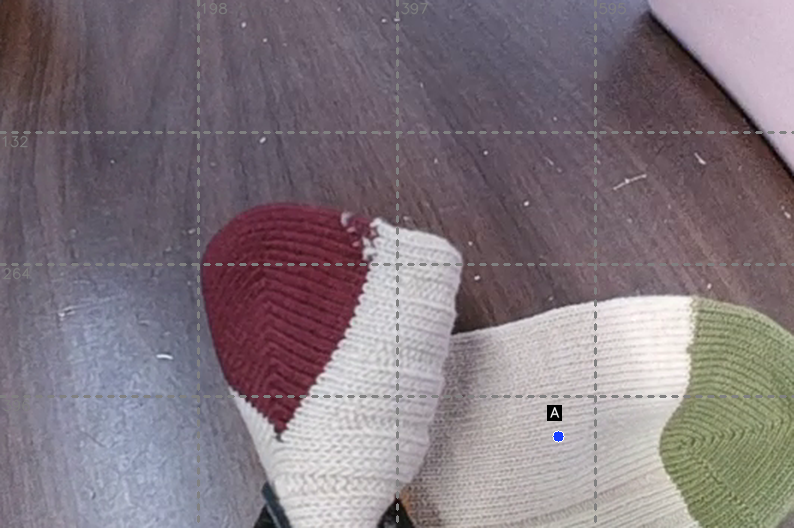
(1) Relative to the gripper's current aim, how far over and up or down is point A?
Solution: 53 mm to the right and 2 mm up.
